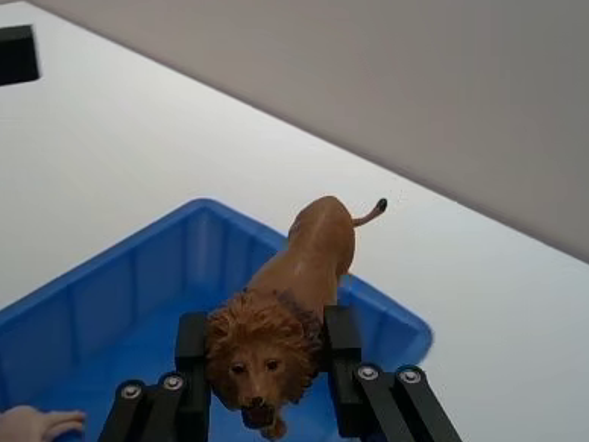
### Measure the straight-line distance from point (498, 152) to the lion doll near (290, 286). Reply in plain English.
Measured in 3D, the distance from point (498, 152) to the lion doll near (290, 286) is 0.421 m.

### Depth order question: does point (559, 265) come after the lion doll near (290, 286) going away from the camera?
yes

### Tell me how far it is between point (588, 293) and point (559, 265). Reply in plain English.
Point (559, 265) lies at a distance from point (588, 293) of about 0.035 m.

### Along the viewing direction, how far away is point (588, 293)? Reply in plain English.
Measured from the camera, point (588, 293) is 0.500 m away.

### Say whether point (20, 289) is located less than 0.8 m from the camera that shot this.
yes

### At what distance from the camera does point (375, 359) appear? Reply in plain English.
The distance between the lens and point (375, 359) is 0.367 m.

